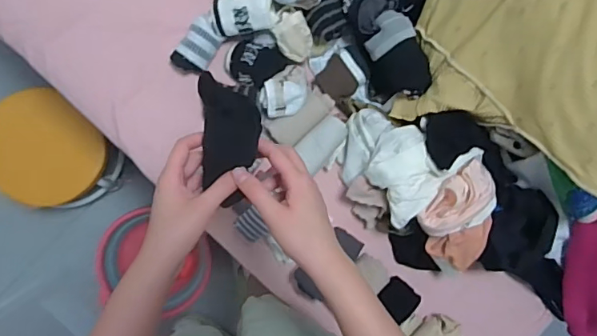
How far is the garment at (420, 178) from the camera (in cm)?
72.0
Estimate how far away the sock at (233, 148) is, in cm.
44.4
